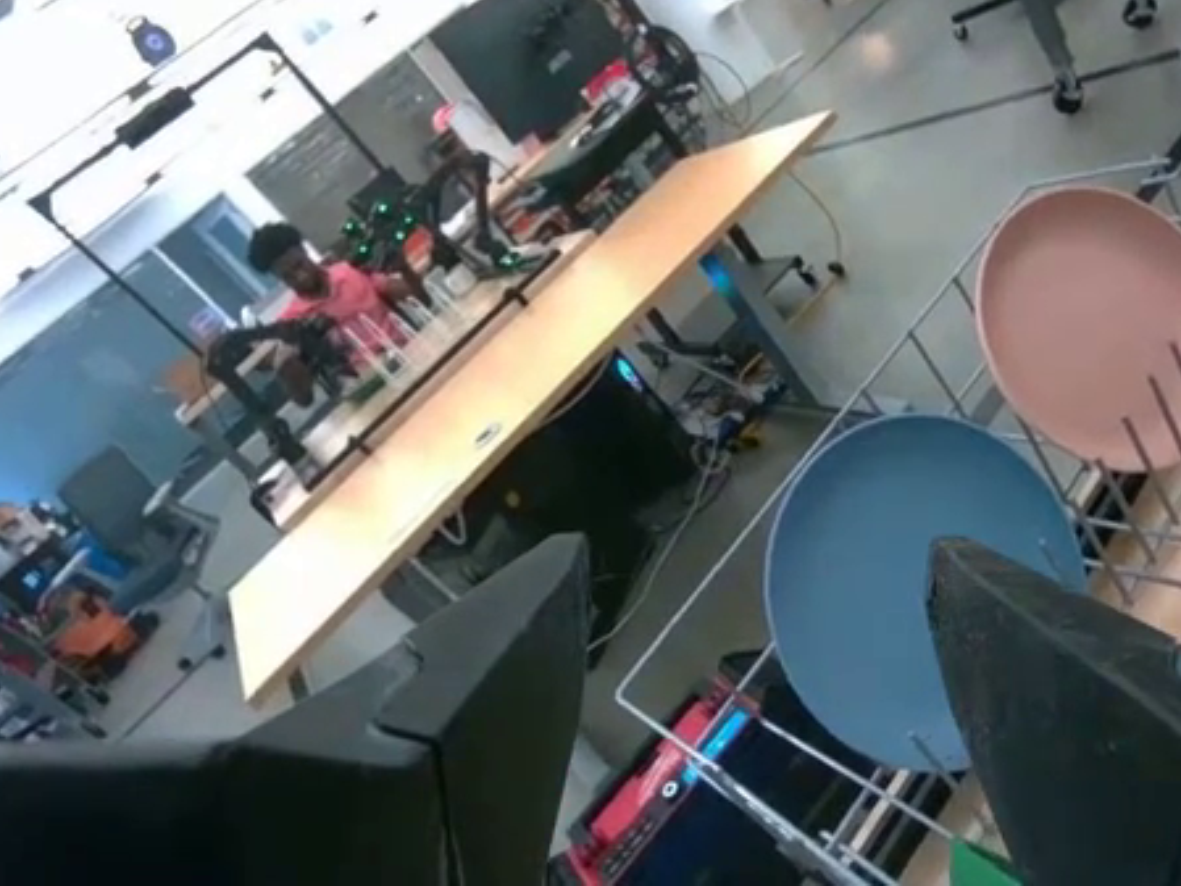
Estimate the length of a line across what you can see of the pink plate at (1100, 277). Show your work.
Physical size ≈ 19.3 cm
Edges: (1060, 189), (1152, 466)
Size in pixels = √((1152 - 1060)² + (466 - 189)²) = 292 px
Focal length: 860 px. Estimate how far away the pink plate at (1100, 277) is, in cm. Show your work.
Distance from the camera = focal length × physical size / size in pixels = 860 × 19.3 / 292 = 56.8 cm
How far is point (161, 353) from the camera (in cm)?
427.1
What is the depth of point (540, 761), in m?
0.08
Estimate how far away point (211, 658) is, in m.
3.93
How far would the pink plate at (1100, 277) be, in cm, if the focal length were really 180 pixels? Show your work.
Distance from the camera = focal length × physical size / size in pixels = 180 × 19.3 / 292 = 11.9 cm
